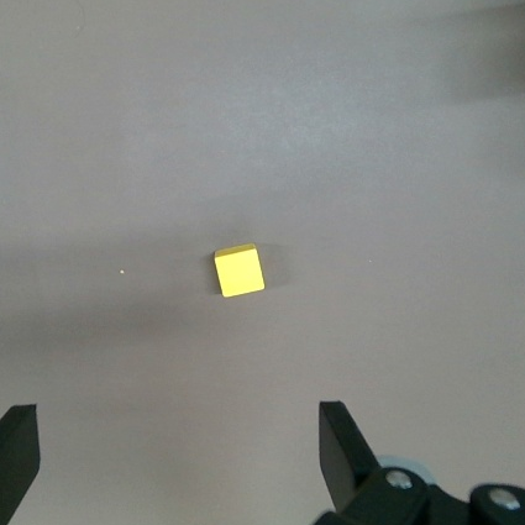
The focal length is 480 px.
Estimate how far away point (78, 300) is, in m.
0.614
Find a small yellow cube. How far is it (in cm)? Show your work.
Location: (239, 267)
Endpoints: (234, 248), (244, 293)
Span in the image = sqrt((244 - 234)^2 + (293 - 248)^2) = 46 px
Actual span: about 5.5 cm
Depth = focal length * actual span / span in the image = 480 * 5.5 / 46 = 57.4 cm
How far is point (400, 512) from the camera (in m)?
0.094
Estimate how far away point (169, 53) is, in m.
0.566
